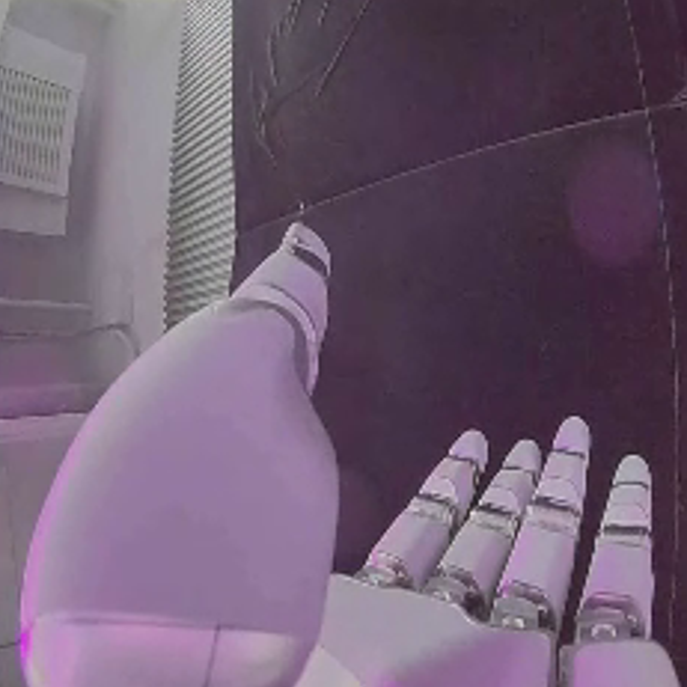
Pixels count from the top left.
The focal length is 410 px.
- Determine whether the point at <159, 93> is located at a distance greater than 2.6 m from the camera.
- no
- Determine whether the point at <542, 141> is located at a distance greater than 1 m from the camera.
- no
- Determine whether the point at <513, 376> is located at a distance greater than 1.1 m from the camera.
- no
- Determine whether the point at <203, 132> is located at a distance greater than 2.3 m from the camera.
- no
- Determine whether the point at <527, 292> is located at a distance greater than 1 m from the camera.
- no
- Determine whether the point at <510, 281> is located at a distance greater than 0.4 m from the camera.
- yes
